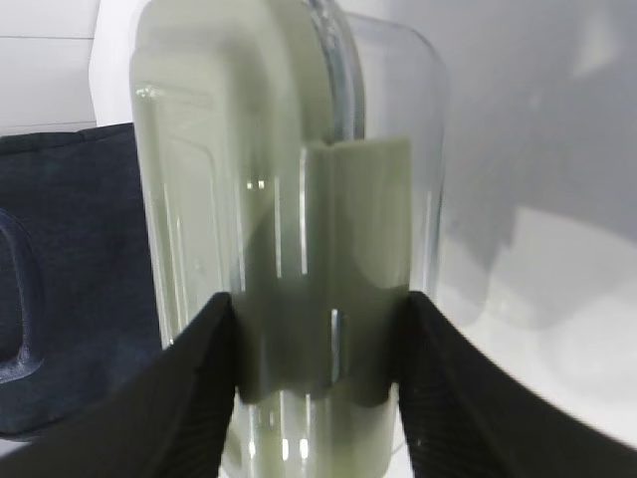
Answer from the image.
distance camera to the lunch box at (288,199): 93 millimeters
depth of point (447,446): 77 millimeters
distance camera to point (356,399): 107 millimeters
